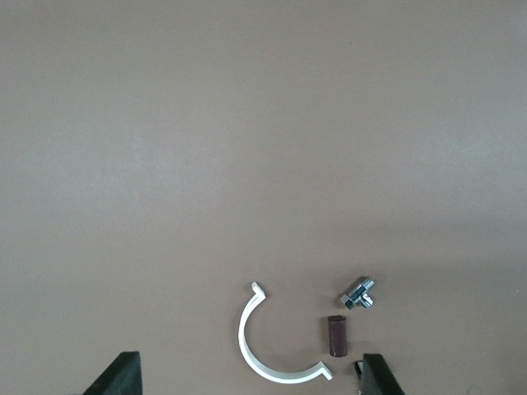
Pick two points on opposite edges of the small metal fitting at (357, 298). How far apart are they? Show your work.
Physical size ~ 5.9 cm
Opposite edges: (348, 307), (375, 282)
Size in the image = sqrt((375 - 348)**2 + (307 - 282)**2) = 37 px
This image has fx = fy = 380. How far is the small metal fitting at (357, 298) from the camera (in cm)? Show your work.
Depth = focal length * physical size / size in the image = 380 * 5.9 / 37 = 60.6 cm
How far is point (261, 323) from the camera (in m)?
0.616
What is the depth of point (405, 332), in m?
0.623
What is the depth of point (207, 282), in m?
0.607
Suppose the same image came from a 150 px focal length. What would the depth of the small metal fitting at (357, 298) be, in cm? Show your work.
Depth = focal length * physical size / size in the image = 150 * 5.9 / 37 = 23.9 cm
